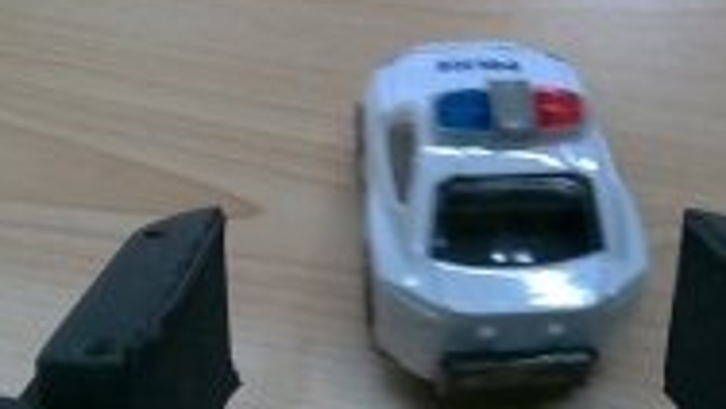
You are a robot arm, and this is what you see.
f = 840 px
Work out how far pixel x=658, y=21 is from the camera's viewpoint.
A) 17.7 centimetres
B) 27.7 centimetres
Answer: A
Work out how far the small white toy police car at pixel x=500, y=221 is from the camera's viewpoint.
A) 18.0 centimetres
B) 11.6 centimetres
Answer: B
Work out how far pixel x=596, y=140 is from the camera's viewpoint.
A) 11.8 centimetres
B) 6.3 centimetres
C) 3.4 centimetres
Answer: A
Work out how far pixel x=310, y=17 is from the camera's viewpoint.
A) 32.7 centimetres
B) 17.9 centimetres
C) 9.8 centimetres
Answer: B
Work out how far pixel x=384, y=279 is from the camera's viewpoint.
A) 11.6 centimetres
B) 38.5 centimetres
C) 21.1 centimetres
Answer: A
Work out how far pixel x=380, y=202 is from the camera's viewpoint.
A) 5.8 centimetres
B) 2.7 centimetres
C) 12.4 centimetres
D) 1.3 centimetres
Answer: C
